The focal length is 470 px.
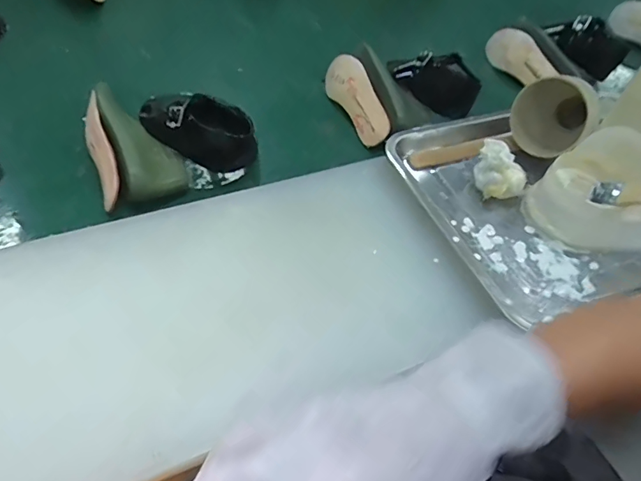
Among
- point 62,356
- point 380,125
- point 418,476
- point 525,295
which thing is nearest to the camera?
point 418,476

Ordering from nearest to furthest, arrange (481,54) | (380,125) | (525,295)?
(525,295)
(380,125)
(481,54)

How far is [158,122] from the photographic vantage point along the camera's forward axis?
56.8 cm

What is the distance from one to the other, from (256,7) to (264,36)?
0.281 ft

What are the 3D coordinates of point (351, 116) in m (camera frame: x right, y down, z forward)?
(0.044, -0.177, 0.669)

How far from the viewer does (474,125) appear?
56.8 centimetres

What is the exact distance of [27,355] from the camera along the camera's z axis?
1.270 ft

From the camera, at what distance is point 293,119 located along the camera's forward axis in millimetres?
674

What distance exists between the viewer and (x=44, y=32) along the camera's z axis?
2.434ft

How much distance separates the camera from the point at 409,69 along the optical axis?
24.68 inches

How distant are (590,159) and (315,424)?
1.418 ft

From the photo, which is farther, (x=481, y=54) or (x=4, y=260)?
(x=481, y=54)

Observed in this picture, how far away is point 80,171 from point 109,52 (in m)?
0.288

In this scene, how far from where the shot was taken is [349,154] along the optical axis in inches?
25.04

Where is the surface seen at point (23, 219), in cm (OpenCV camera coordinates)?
(-32.6, -2.3, 51.4)

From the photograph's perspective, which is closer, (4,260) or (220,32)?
(4,260)

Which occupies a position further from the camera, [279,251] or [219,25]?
[219,25]

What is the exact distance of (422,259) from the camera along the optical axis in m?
0.452

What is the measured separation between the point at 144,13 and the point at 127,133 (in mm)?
384

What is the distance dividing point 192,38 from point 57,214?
0.404 m

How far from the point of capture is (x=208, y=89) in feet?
2.370

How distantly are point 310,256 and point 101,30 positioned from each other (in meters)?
0.591

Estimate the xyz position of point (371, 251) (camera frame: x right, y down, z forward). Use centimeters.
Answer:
(5.1, 1.0, 46.5)
